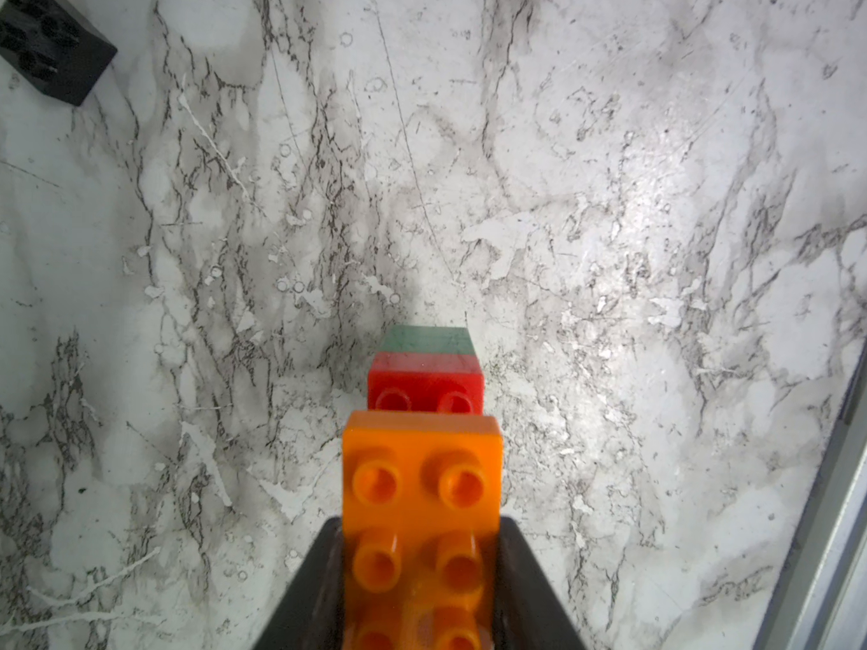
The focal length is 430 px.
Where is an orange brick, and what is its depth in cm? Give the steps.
Location: (421, 462)
Edge pixels: (345, 540), (495, 541)
Size in the image = sqrt((495 - 345)**2 + (541 - 540)**2) = 150 px
Actual size ~ 2.8 cm
Depth = focal length * actual size / size in the image = 430 * 2.8 / 150 = 8.0 cm
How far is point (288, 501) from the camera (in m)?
0.208
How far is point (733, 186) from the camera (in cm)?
19.0
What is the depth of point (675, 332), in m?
0.200
